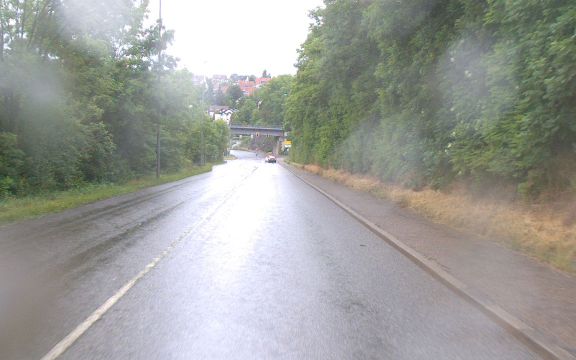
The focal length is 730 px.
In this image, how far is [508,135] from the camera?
53.3ft

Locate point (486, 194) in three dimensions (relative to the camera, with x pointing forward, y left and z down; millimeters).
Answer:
(18499, -5041, 356)

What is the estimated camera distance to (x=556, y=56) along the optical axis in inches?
513

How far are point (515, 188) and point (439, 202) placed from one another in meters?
5.41

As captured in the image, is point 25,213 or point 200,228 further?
point 25,213

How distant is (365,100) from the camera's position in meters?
38.4

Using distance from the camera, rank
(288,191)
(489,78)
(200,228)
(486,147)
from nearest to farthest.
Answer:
(200,228), (489,78), (486,147), (288,191)

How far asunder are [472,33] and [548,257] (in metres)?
8.14

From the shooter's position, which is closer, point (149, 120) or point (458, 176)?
point (458, 176)

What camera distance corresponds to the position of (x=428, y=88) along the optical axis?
23236mm

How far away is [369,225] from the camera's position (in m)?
15.9

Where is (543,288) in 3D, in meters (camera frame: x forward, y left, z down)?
(8.50, -2.98, 1.20)

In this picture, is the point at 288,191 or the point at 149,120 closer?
the point at 288,191

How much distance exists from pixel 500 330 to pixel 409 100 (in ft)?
71.0

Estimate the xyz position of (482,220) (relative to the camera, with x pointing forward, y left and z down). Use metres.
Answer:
(16.01, -4.26, 0.84)

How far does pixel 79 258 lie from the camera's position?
10.8m

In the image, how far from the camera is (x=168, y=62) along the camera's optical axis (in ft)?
124

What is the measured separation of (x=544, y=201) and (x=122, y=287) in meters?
8.98

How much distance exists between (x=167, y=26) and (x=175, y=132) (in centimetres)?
1472

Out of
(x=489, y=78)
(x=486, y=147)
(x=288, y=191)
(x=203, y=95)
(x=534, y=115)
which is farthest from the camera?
(x=203, y=95)

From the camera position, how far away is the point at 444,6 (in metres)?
22.5

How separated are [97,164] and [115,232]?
1903 cm

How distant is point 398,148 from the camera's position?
29.9 meters
